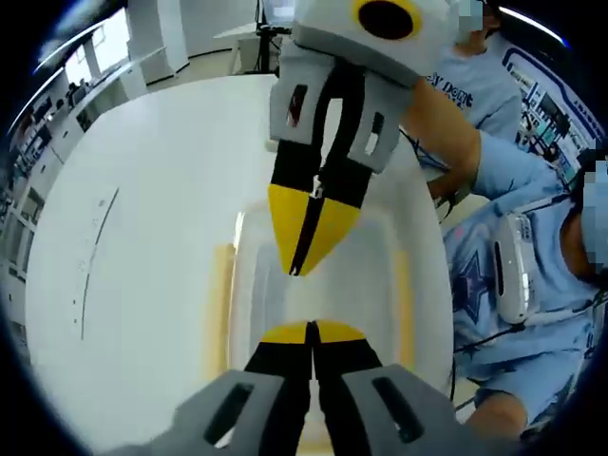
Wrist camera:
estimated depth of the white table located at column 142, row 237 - 21.2 centimetres
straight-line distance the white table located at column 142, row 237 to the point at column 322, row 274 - 25.3 centimetres
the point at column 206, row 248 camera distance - 21.8 centimetres
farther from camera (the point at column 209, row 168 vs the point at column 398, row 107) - the point at column 209, row 168
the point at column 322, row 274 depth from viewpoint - 21.7 centimetres
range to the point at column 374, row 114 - 9.2 centimetres
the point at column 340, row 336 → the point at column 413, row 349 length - 17.3 centimetres
